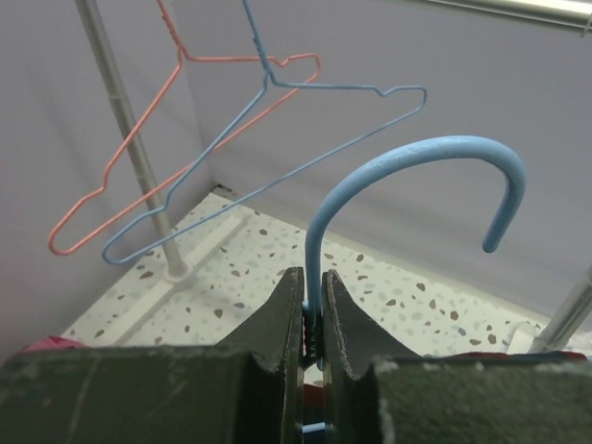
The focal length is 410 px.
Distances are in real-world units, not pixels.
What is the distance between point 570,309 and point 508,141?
0.288 meters

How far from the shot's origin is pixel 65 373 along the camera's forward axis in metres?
0.034

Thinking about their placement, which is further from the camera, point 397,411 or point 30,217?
point 30,217

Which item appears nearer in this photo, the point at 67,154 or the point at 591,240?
the point at 591,240

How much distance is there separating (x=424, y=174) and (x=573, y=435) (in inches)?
26.66

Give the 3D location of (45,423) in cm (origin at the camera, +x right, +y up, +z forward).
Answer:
(-1.9, -1.5, 3.1)

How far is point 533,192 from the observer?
1.927ft

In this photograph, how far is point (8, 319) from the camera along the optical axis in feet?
2.180

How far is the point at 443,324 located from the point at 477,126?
1.109ft

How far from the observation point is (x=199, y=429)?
3.1 cm

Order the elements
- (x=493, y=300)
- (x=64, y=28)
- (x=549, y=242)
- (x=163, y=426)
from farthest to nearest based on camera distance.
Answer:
(x=493, y=300) > (x=549, y=242) > (x=64, y=28) > (x=163, y=426)

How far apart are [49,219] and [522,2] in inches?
27.22

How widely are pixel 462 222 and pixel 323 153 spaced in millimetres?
276

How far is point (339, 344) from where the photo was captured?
0.259 feet

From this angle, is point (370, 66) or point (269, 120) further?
point (269, 120)

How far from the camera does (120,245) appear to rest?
2.687ft

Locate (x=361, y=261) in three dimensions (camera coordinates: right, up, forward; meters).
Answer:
(0.128, -0.077, 0.798)

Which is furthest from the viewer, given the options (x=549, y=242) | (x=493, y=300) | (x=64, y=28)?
(x=493, y=300)

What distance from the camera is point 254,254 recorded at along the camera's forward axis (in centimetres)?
82.0

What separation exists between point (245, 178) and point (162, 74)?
276mm

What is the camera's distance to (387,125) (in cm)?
62.3

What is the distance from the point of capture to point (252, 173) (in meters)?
0.906

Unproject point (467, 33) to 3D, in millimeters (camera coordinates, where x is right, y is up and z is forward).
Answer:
(215, 236, 503)
